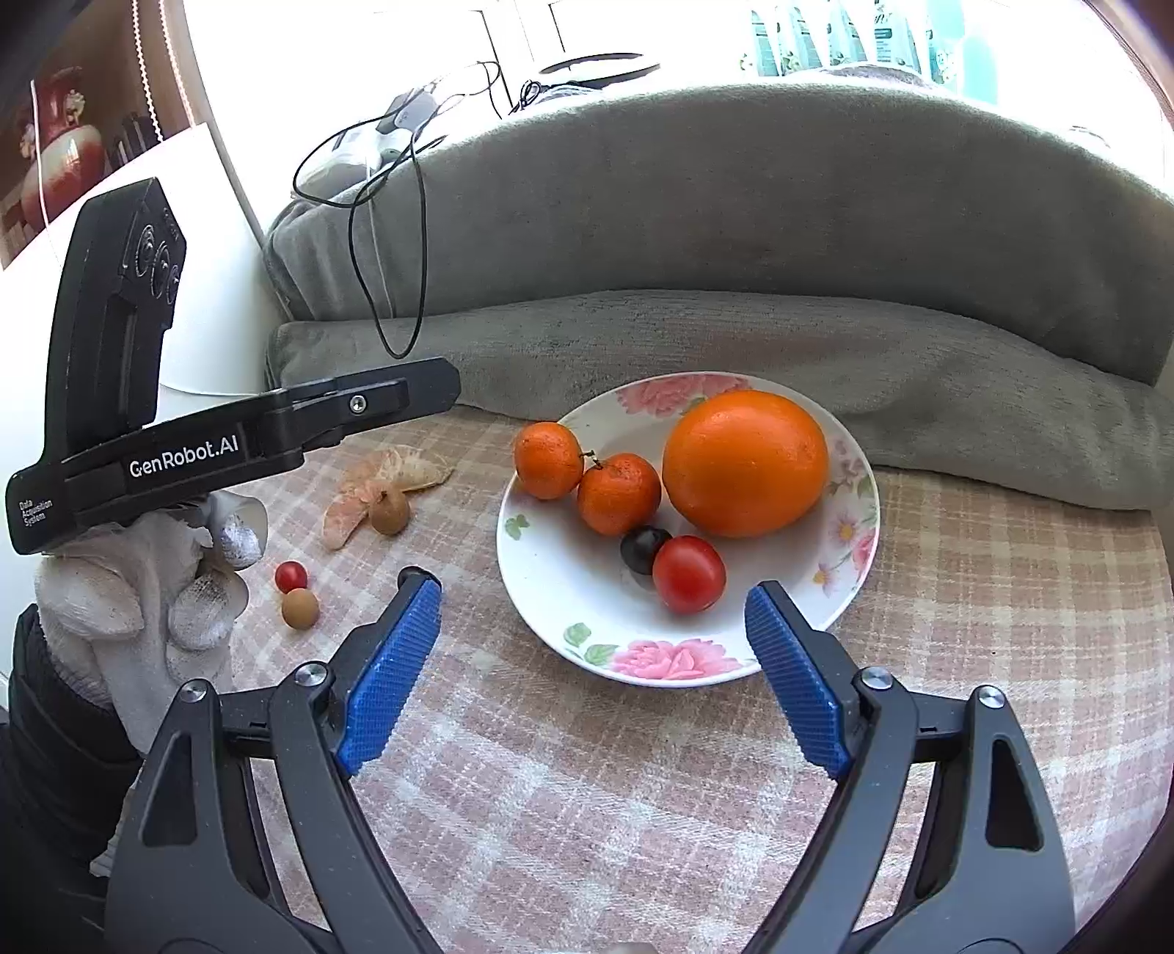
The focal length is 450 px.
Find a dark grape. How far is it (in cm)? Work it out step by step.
Pixel: (642, 549)
Edges: (629, 569), (653, 526)
Span in pixels = √((653 - 629)² + (569 - 526)²) = 49 px
True span ≈ 2.3 cm
Distance = focal length × true span / span in pixels = 450 × 2.3 / 49 = 21.1 cm
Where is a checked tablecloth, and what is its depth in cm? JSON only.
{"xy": [660, 792], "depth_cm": 14.1}
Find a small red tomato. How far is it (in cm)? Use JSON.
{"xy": [291, 576], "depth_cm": 25.3}
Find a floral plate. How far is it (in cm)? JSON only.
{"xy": [587, 632], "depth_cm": 17.3}
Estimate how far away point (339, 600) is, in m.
0.247
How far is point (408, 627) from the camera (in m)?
0.091
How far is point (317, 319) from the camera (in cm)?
43.2
